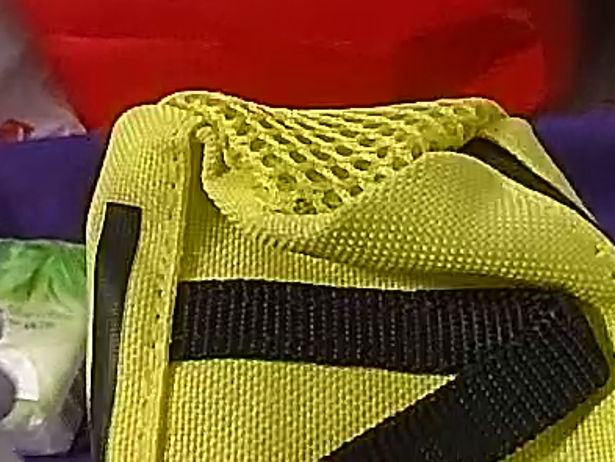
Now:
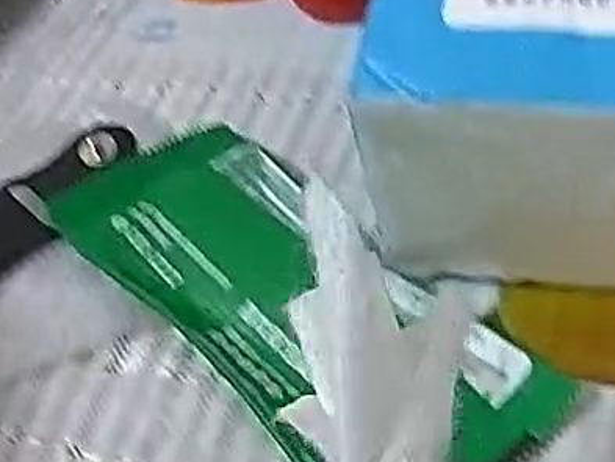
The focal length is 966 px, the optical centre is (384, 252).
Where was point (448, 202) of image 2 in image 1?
out of view
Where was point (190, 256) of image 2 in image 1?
out of view
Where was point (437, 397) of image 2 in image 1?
out of view
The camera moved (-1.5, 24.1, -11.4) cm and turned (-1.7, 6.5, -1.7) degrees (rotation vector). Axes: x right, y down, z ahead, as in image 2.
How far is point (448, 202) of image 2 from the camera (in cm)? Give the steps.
In image 1: out of view, so can't triangulate
Depth ≈ 20.0 cm
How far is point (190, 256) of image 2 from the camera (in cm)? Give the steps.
In image 1: out of view, so can't triangulate
Depth ≈ 21.9 cm
